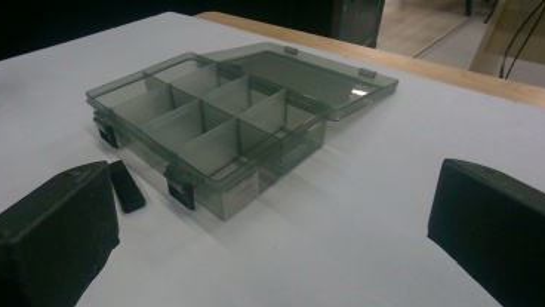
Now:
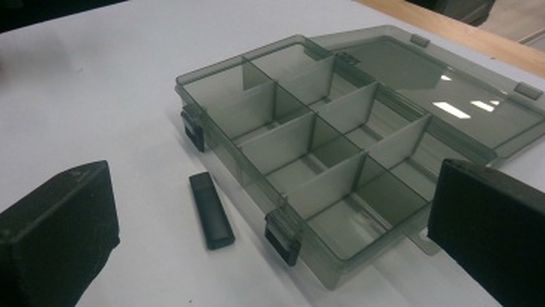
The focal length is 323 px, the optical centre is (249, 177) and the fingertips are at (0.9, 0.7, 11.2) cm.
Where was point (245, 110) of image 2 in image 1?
[149, 110]
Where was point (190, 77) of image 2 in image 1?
[99, 91]
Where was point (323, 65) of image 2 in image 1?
[208, 71]
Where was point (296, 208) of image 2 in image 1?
[186, 159]
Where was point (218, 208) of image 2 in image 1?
[130, 183]
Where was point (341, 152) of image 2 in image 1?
[220, 122]
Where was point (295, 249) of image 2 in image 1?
[189, 192]
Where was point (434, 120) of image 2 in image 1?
[291, 93]
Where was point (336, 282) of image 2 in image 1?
[223, 209]
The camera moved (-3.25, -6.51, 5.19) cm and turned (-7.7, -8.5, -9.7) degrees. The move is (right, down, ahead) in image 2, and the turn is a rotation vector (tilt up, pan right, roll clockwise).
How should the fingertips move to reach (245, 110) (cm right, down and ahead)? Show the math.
Same point in image 1: (149, 110)
Lens distortion: small
With the camera's turn undone = (149, 110) rotated by (7.7, 8.5, 9.7) degrees = (213, 54)
Disparity in y = 54 - 110 = -56 px
Pixels from centre = 54 - 177 = -123 px
Depth = (focal length * move down - pixels from centre * move ahead) / disparity = (323 * (-6.51) - (-123) * 5.19) / (-56) = (-2102.73 - (-638.37)) / (-56) = -1464.36 / (-56) = 26.1 cm
Right of the camera = (x - centre x) * depth / focal length = (245 - 249) * 26.1 / 323 = -0.3 cm
Down from the camera = (y - centre y) * depth / focal length = (110 - 177) * 26.1 / 323 = -5.4 cm
Offset = (right, down, depth) - fingertips = (-0.3, -5.4, 26.1) - (0.9, 0.7, 11.2) = (-1.2, -6.1, 14.9) cm
Between the fingers? no
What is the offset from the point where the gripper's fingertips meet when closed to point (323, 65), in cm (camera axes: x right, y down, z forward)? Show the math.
Same point in image 1: (208, 71)
Lens distortion: small
With the camera's turn undone = (208, 71) rotated by (7.7, 8.5, 9.7) degrees = (278, 19)
Disparity in y = 19 - 65 = -46 px
Pixels from centre = 19 - 177 = -158 px
Depth = (focal length * move down - pixels from centre * move ahead) / disparity = (323 * (-6.51) - (-158) * 5.19) / (-46) = (-2102.73 - (-820.02)) / (-46) = -1282.71 / (-46) = 27.9 cm
Right of the camera = (x - centre x) * depth / focal length = (323 - 249) * 27.9 / 323 = 6.4 cm
Down from the camera = (y - centre y) * depth / focal length = (65 - 177) * 27.9 / 323 = -9.7 cm
Offset = (right, down, depth) - fingertips = (6.4, -9.7, 27.9) - (0.9, 0.7, 11.2) = (5.5, -10.4, 16.7) cm
Between the fingers? no
